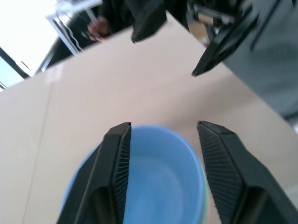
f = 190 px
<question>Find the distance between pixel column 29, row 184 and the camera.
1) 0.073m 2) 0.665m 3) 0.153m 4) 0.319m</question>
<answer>4</answer>
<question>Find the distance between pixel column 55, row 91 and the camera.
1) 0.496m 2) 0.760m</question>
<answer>1</answer>
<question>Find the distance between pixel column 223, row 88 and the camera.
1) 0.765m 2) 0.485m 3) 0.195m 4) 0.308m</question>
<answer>4</answer>
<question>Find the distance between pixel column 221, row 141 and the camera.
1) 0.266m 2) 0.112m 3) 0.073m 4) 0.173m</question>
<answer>3</answer>
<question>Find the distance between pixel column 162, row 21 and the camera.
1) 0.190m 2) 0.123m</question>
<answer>1</answer>
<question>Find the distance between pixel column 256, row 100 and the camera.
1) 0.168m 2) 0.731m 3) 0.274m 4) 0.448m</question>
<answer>3</answer>
